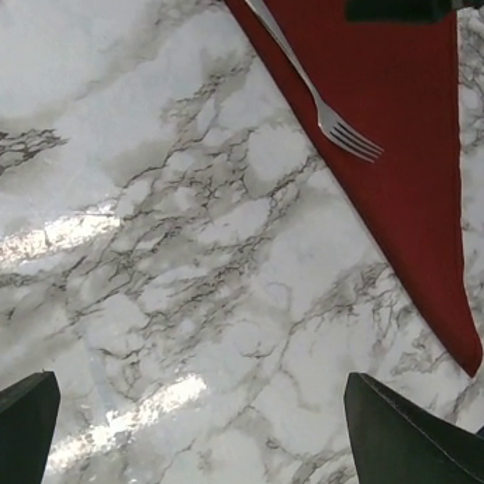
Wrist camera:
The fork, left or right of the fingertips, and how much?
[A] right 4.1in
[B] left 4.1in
A
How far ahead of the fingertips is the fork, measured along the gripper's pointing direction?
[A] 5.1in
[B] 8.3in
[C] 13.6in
C
